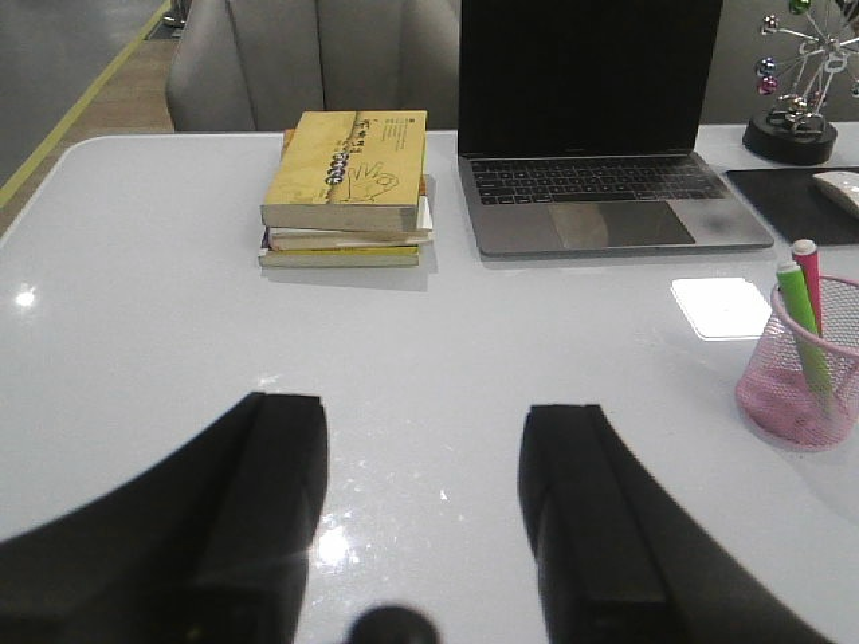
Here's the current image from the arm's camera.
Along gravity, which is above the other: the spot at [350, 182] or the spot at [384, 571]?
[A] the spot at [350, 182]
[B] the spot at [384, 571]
[A] the spot at [350, 182]
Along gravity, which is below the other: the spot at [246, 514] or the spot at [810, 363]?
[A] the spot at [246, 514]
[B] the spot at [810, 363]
[B] the spot at [810, 363]
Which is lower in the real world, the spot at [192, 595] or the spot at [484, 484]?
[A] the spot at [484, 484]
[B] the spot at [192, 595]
[A] the spot at [484, 484]
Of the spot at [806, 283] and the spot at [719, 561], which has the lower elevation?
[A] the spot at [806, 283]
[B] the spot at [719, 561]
[A] the spot at [806, 283]
